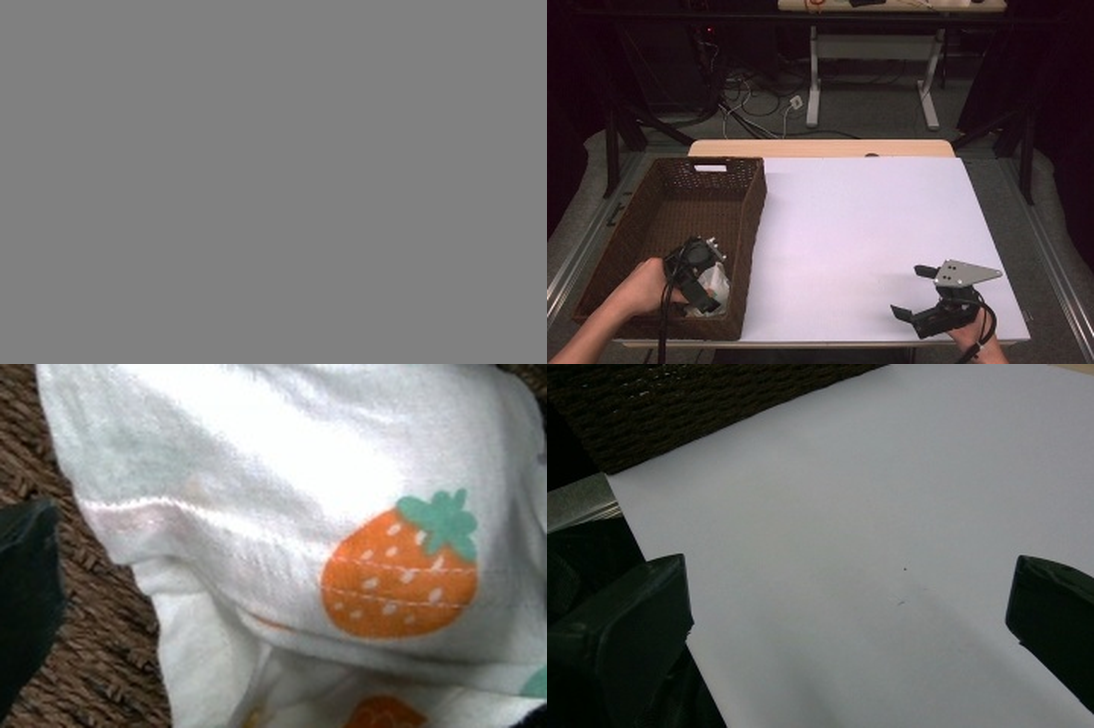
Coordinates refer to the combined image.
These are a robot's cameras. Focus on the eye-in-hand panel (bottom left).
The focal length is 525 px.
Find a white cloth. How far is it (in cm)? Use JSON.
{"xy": [300, 475], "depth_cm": 8.9}
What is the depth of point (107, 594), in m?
0.15
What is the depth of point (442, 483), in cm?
9.0
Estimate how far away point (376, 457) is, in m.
0.09
